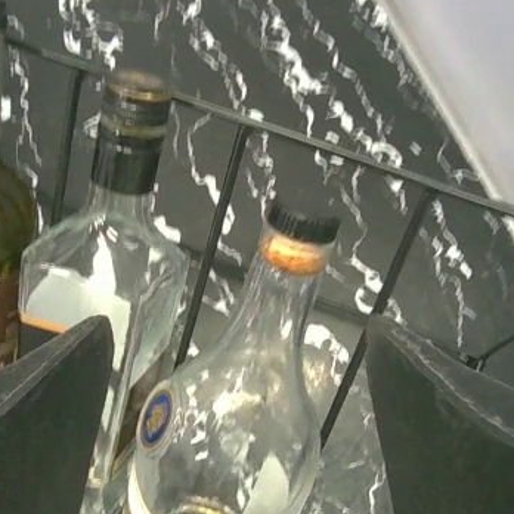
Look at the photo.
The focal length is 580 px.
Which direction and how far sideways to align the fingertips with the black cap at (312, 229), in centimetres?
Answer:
Right by 2.8 centimetres
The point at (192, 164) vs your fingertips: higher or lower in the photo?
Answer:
Higher
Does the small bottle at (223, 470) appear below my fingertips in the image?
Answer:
Yes
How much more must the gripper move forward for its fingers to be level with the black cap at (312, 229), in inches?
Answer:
2.7 inches
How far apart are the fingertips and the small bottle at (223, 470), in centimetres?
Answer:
13.7 centimetres
